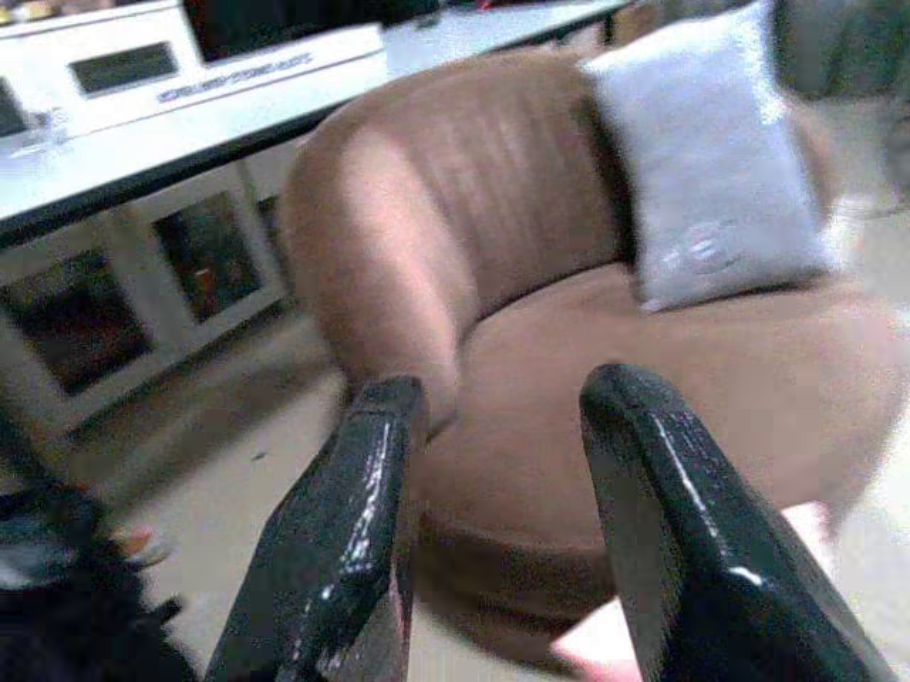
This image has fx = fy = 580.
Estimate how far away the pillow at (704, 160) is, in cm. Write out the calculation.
True size ≈ 23.3 cm
Edges: (630, 179), (796, 138)
Size in the image = √((796 - 630)² + (179 - 138)²) = 171 px
Distance from the camera = focal length × true size / size in the image = 580 × 23.3 / 171 = 79.0 cm
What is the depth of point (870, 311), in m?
0.816
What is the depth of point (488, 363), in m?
0.836
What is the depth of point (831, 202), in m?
0.897
